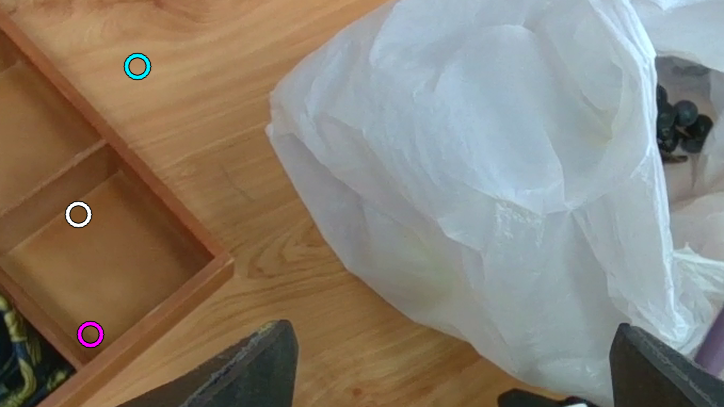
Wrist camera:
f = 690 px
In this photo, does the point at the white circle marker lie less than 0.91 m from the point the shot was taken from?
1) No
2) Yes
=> 2
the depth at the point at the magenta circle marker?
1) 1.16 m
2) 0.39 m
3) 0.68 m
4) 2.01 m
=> 2
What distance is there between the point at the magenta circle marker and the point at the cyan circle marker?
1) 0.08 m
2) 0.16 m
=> 2
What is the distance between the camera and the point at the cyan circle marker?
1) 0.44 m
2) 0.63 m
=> 1
